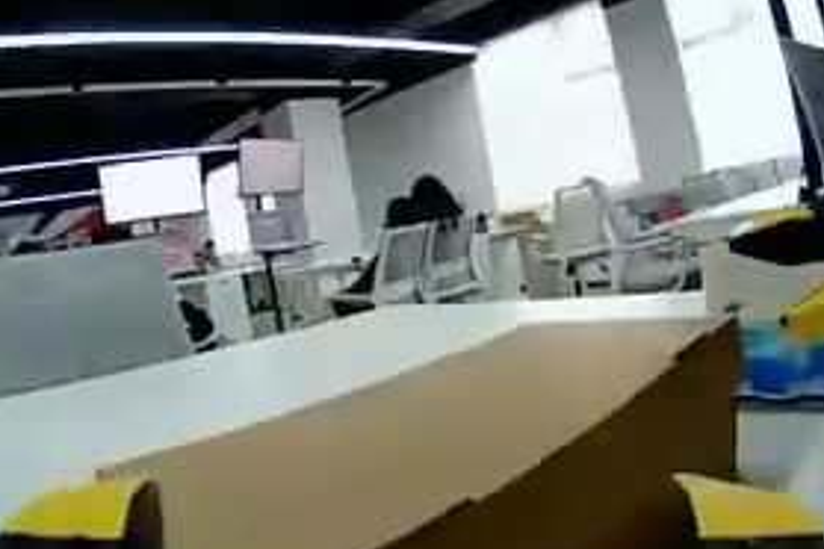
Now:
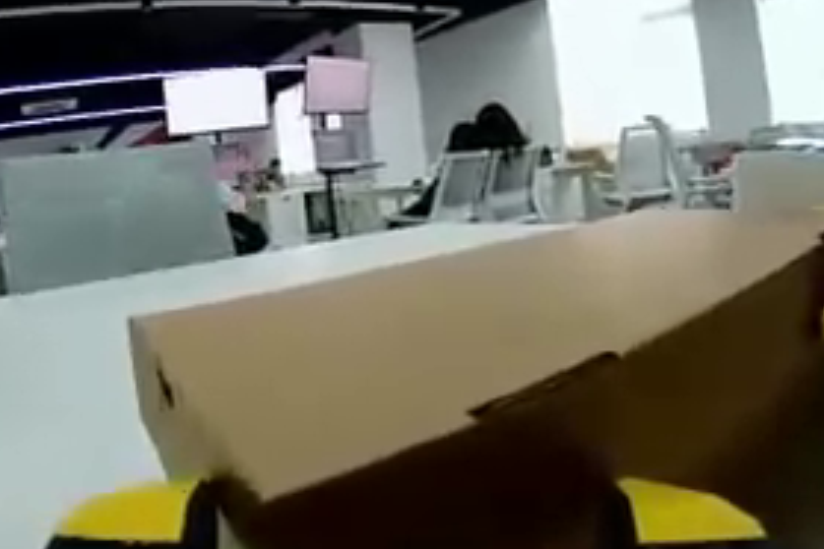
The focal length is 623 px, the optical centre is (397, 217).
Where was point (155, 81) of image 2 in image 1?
[88, 166]
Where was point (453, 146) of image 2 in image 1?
[390, 221]
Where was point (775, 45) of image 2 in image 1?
[701, 94]
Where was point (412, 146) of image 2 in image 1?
[346, 220]
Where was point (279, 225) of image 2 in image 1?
[219, 309]
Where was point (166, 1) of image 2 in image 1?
[97, 85]
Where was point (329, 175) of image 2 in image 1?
[267, 256]
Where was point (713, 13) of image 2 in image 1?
[637, 68]
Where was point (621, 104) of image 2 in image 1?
[550, 164]
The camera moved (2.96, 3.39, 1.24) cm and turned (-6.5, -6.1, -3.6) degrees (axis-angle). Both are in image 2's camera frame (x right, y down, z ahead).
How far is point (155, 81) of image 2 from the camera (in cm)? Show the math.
Same point in image 1: (88, 166)
Lens distortion: too large to triangulate
Depth ≈ 574.3 cm
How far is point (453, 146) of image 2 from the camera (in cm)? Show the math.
Same point in image 1: (390, 221)
Lens distortion: small
With the camera's turn undone = (390, 221) rotated by (6.5, 6.1, 3.6) degrees = (459, 152)
Parallax in x = 459 − 453 = 6 px, too small to triangulate
Depth ≈ 331.0 cm
